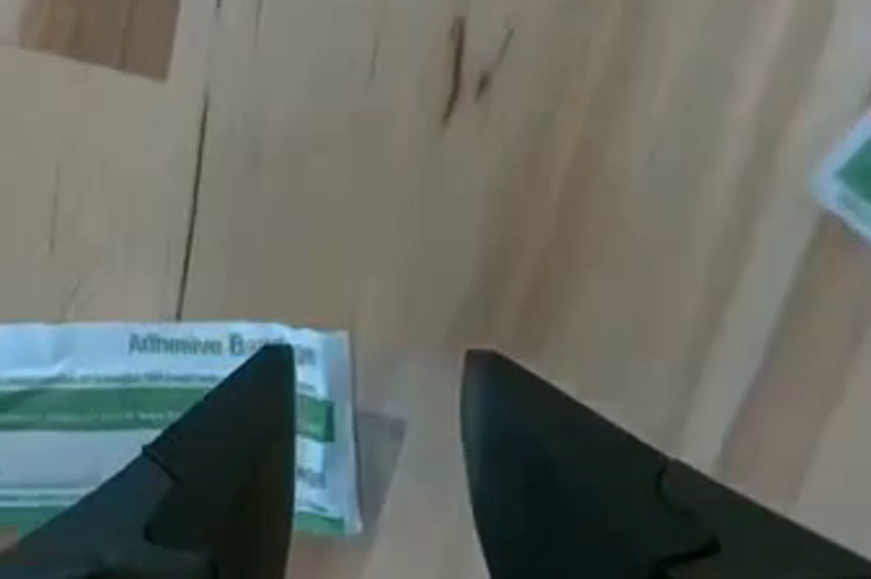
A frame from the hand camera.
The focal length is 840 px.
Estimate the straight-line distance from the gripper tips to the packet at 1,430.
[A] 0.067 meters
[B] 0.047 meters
[A] 0.067 meters
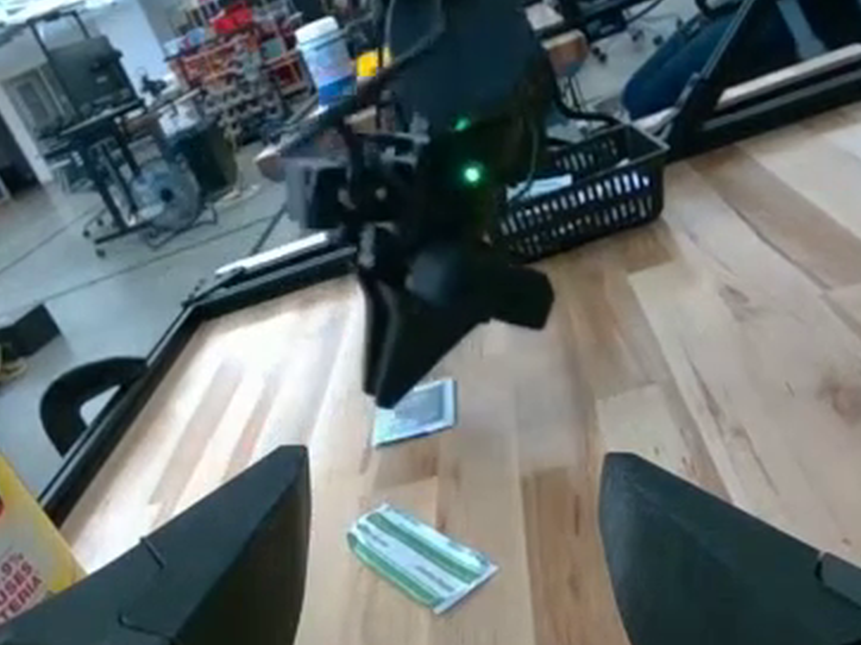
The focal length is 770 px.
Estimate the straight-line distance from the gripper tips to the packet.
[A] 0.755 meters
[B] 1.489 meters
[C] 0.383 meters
[C] 0.383 meters
